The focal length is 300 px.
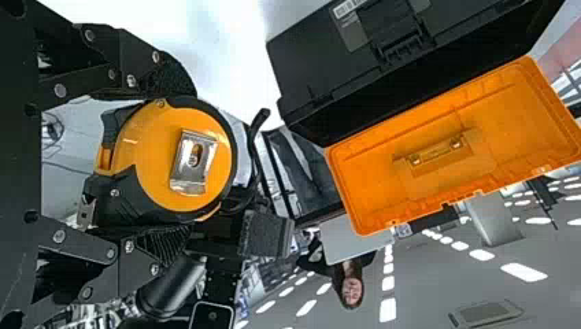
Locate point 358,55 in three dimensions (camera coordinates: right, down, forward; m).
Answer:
(0.087, -0.139, 0.382)

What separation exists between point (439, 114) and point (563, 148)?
18.1 cm

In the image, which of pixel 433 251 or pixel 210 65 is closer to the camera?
pixel 210 65

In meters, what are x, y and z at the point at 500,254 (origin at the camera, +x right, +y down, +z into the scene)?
(4.050, 1.758, 5.674)

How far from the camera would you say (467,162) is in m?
0.499

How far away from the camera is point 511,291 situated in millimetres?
4065

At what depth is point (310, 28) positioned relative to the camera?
0.427 metres

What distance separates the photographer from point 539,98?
0.464 metres

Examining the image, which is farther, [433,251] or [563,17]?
[433,251]

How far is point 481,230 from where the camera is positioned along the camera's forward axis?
23.323 feet

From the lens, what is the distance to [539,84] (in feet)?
1.500

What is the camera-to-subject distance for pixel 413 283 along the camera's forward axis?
18.908 feet

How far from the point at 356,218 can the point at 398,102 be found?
22.0cm

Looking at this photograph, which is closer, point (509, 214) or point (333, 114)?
point (333, 114)

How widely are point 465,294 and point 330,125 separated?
5.165 meters

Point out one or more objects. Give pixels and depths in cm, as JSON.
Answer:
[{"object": "tape measure", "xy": [130, 147], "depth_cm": 15.2}]

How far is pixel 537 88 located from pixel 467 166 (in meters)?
0.156

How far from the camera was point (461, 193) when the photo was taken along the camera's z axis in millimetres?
477
